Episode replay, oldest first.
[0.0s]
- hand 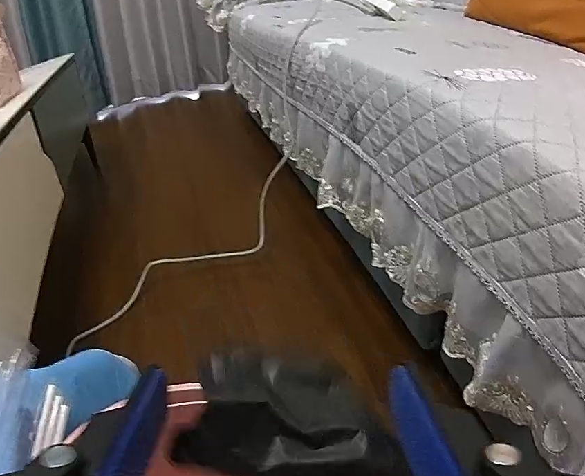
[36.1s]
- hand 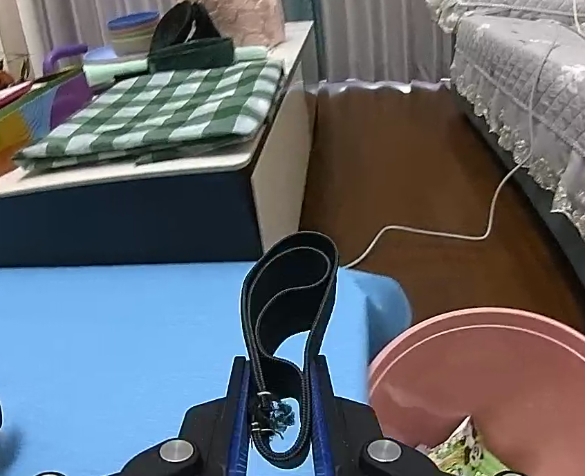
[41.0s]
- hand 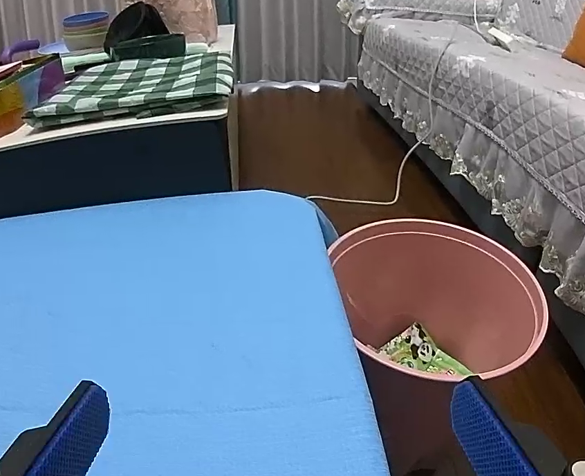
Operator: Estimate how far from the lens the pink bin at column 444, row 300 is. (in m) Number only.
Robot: 0.535
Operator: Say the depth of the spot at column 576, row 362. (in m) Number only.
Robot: 0.629
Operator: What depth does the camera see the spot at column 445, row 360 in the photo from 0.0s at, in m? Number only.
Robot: 0.524
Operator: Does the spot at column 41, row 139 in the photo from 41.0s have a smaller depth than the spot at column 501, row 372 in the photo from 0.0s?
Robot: No
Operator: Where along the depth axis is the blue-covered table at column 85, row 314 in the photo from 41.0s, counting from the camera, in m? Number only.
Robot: 0.331
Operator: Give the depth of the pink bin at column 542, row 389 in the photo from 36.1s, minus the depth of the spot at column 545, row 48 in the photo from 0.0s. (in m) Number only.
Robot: -0.300
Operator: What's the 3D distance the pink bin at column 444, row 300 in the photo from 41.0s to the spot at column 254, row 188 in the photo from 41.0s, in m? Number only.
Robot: 0.742
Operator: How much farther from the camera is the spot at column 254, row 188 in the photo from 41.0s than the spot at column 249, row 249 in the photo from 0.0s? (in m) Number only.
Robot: 0.294
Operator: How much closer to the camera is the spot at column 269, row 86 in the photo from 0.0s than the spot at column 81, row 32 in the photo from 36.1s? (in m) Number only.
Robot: 0.924
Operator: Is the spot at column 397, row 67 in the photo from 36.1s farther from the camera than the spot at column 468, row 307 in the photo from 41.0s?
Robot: Yes
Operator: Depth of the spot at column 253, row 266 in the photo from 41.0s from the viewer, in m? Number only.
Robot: 0.386
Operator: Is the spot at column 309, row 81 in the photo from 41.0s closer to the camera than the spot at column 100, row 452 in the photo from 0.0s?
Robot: No
